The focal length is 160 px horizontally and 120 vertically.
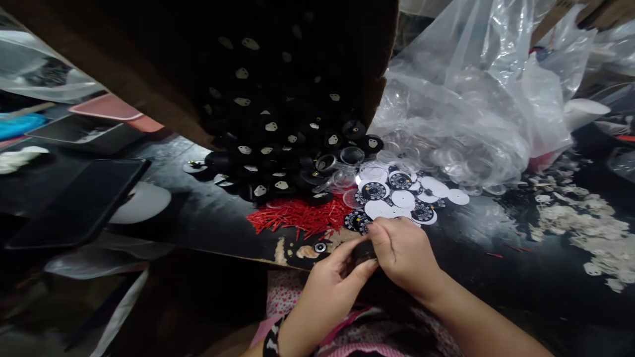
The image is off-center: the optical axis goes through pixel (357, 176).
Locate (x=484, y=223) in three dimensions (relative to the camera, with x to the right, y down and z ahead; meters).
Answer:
(0.237, 0.116, 0.299)

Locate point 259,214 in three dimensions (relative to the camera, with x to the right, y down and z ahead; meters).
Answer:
(-0.170, 0.085, 0.275)

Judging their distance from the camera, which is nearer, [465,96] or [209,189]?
[209,189]

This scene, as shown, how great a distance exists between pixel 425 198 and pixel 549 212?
0.229 m

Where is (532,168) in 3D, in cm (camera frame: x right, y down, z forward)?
(37.7, -2.8, 34.4)

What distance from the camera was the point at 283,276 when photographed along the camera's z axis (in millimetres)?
312

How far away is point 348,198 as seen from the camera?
297mm

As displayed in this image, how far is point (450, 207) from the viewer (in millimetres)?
312

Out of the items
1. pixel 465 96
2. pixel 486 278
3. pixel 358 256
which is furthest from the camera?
pixel 465 96

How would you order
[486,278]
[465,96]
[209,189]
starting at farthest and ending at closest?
[465,96]
[209,189]
[486,278]

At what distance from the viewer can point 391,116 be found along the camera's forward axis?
35.8 centimetres

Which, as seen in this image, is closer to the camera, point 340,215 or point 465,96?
point 340,215

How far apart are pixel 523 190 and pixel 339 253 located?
0.402 metres

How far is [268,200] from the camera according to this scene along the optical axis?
279mm

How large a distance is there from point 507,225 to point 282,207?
1.362 feet

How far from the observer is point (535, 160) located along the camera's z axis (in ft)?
1.090

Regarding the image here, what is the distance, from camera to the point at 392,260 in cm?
16.5

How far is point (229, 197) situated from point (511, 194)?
55.4 cm

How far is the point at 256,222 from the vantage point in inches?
10.56

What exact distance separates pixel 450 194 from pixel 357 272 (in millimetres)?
263

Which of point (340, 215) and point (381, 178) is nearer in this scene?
point (340, 215)

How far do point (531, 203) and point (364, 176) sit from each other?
1.118ft

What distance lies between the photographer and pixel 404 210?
0.968 feet
